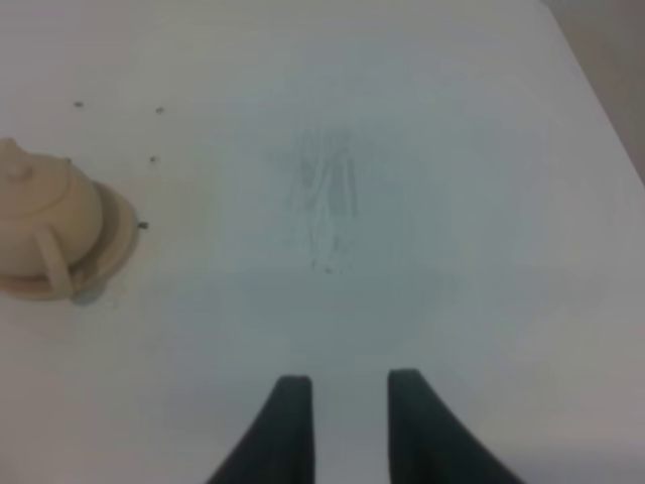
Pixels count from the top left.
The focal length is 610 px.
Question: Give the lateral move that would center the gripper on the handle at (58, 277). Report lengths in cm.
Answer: left: 16.0

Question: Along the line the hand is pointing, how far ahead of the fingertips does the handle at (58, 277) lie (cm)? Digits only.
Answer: 25.2

